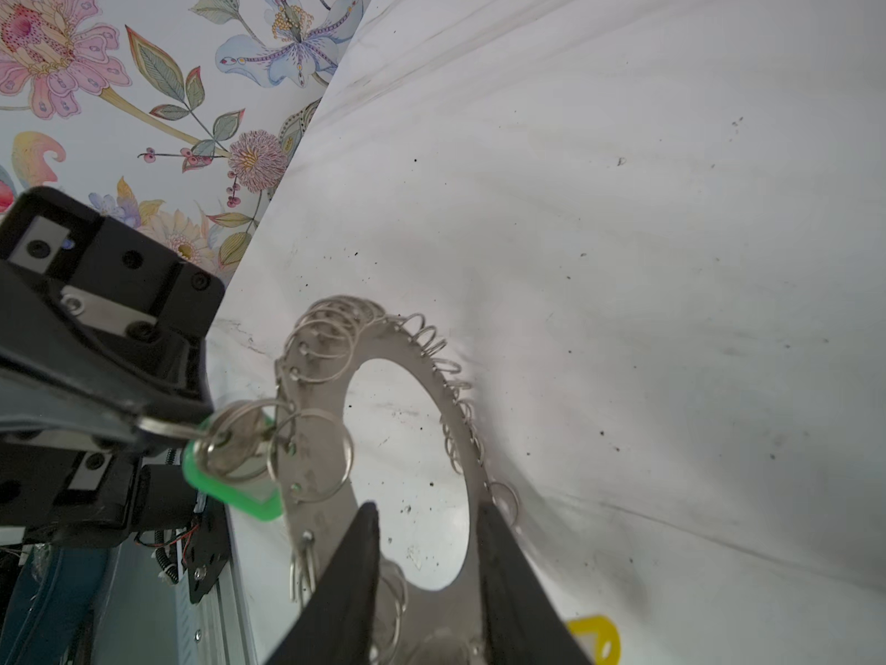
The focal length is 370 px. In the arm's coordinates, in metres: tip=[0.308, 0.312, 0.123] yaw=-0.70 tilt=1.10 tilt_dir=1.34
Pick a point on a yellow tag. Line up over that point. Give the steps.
Yellow tag: pixel (594, 637)
Going straight down, the gripper lands at: (579, 517)
Error right in the picture ≈ -0.001 m
Error up in the picture ≈ -0.040 m
Picture right, in the arm's axes = (cos(yaw), sin(yaw)) = (cos(-0.70), sin(-0.70)) = (0.765, -0.644)
Picture up, in the arm's axes = (-sin(yaw), cos(yaw)) = (0.644, 0.765)
Move = error right · picture right + error up · picture up = -0.001 · (0.765, -0.644) + (-0.040) · (0.644, 0.765) = (-0.027, -0.030) m
New position = tip + move = (0.308, 0.312) + (-0.027, -0.030) = (0.281, 0.282) m
Length of the move = √((-0.027)² + (-0.030)²) = 0.040 m
Lined up already (within 0.02 m)? 0.040 ≥ 0.02, so no
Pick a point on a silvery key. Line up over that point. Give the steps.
Silvery key: pixel (240, 449)
Going straight down, the gripper lands at: (579, 517)
Error right in the picture ≈ -0.028 m
Error up in the picture ≈ 0.017 m
Picture right, in the arm's axes = (cos(yaw), sin(yaw)) = (cos(-0.70), sin(-0.70)) = (0.765, -0.644)
Picture up, in the arm's axes = (-sin(yaw), cos(yaw)) = (0.644, 0.765)
Move = error right · picture right + error up · picture up = -0.028 · (0.765, -0.644) + 0.017 · (0.644, 0.765) = (-0.010, 0.031) m
New position = tip + move = (0.308, 0.312) + (-0.010, 0.031) = (0.298, 0.343) m
Length of the move = √((-0.010)² + 0.031²) = 0.033 m
Lined up already (within 0.02 m)? 0.033 ≥ 0.02, so no
